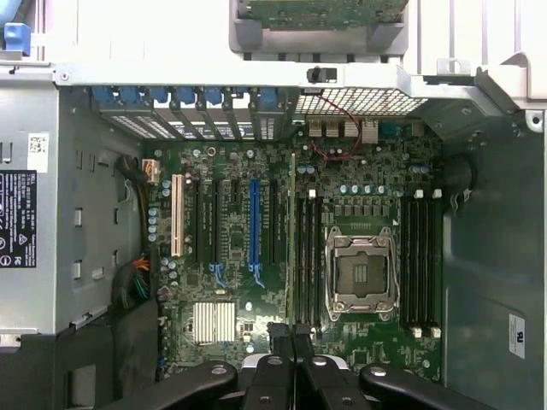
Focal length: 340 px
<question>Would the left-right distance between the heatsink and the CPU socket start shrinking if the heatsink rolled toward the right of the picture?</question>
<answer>yes</answer>
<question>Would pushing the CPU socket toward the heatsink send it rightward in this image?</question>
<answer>no</answer>
